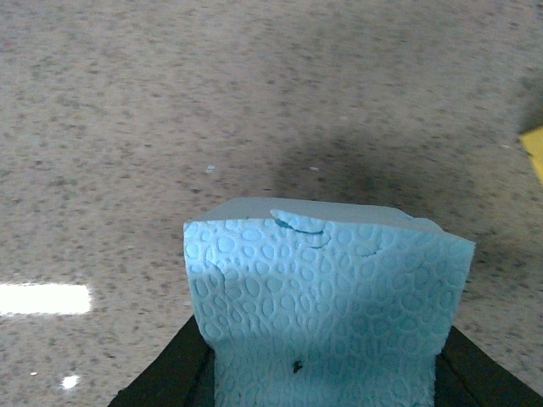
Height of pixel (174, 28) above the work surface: 0.0 cm
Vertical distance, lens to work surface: 15.7 cm
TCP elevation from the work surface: 5.7 cm
